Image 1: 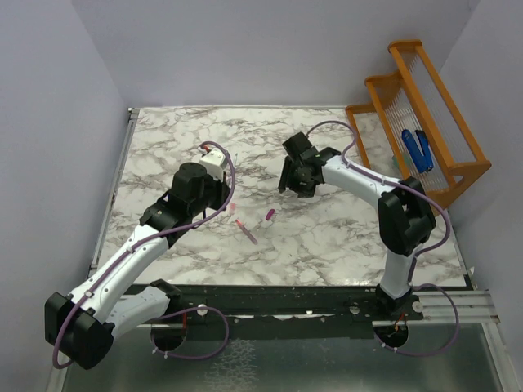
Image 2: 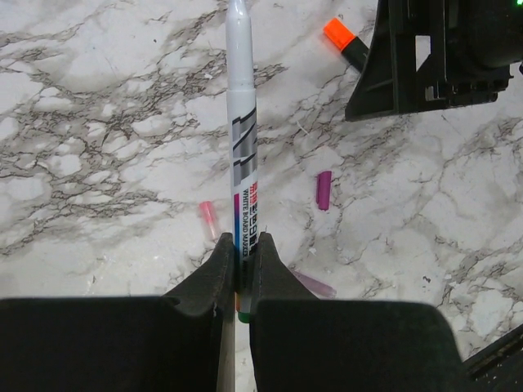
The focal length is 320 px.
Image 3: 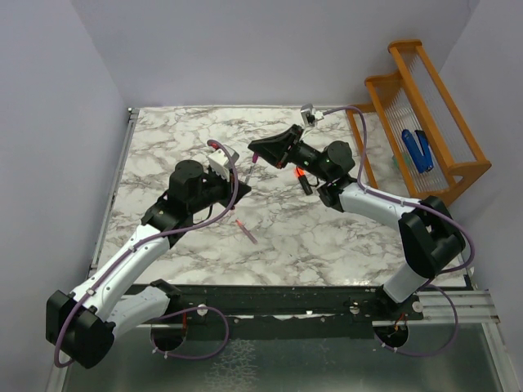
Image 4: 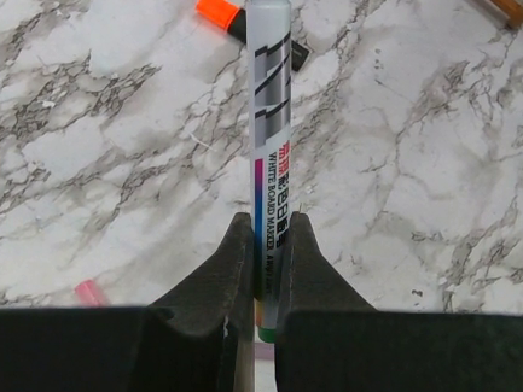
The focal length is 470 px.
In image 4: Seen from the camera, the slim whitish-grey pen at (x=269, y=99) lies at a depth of 10.4 cm.
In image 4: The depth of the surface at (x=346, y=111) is 42.4 cm.
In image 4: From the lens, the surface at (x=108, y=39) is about 40.3 cm away.
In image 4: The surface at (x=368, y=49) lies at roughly 45.0 cm from the camera.
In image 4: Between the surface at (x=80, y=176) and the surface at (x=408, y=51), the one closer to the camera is the surface at (x=80, y=176).
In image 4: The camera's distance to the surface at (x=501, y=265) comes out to 40.6 cm.
